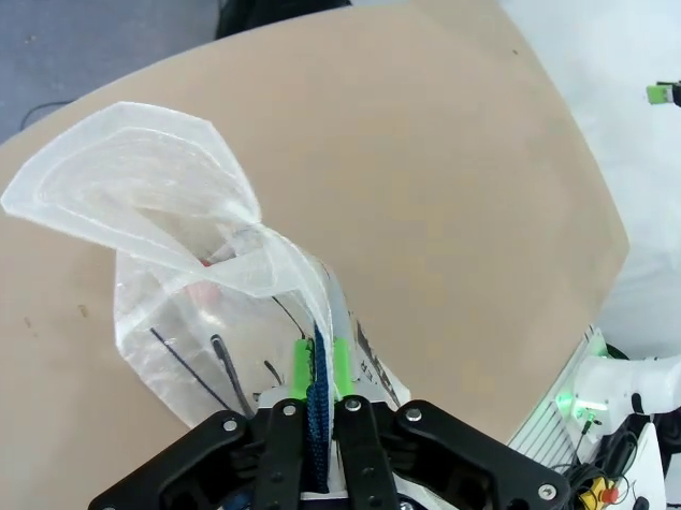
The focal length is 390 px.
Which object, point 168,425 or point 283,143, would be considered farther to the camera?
point 283,143

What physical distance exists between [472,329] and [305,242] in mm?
223

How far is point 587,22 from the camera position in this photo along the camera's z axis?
581mm

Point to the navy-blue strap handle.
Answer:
(317, 402)

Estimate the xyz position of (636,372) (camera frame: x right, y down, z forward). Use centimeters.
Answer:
(62.9, 24.1, 62.8)

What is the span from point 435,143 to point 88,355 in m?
0.448

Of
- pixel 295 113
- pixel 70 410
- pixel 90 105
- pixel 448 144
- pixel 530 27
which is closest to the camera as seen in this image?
pixel 70 410

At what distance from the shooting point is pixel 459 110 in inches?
19.60

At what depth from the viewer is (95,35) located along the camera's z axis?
118.2 cm

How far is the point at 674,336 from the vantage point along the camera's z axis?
865 millimetres

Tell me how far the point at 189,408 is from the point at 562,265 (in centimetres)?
53.9

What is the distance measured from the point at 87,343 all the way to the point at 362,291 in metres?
0.266

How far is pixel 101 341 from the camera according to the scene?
28.5 centimetres

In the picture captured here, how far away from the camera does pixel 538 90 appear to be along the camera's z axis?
0.605 meters

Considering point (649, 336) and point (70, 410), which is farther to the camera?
point (649, 336)

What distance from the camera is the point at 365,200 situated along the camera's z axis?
40.9 centimetres

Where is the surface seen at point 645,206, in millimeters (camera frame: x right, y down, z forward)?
(746, -130, 743)

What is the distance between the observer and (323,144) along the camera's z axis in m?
0.403
